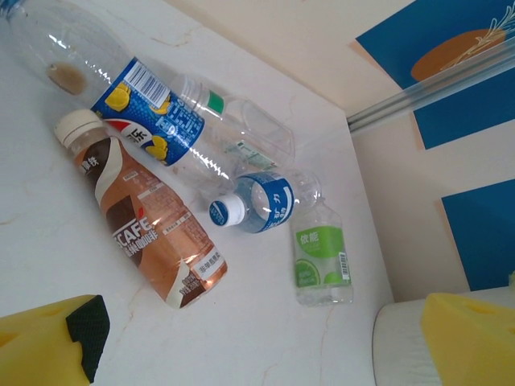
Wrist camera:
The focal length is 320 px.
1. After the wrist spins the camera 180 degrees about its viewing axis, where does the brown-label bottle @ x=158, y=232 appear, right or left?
right
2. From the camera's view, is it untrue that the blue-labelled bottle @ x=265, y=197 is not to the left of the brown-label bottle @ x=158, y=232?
no
